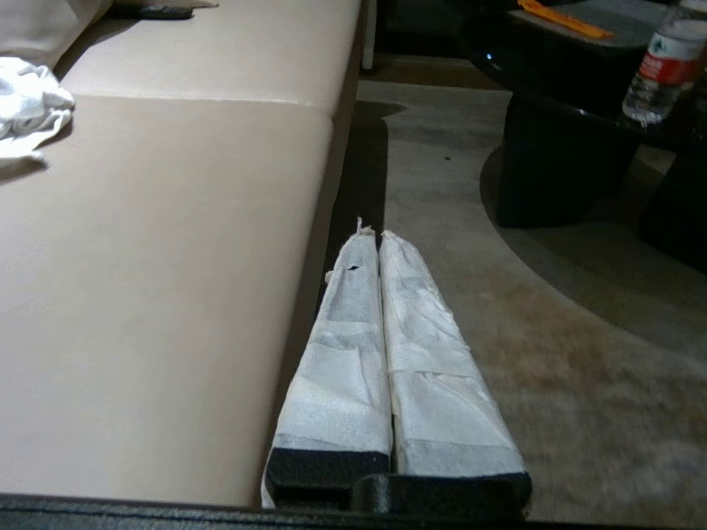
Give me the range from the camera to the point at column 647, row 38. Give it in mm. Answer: 1074
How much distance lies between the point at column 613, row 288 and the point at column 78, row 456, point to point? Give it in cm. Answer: 112.7
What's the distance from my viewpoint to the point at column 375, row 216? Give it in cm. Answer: 126.8
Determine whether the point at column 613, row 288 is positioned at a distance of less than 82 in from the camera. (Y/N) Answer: Y
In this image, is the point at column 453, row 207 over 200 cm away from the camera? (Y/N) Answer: N
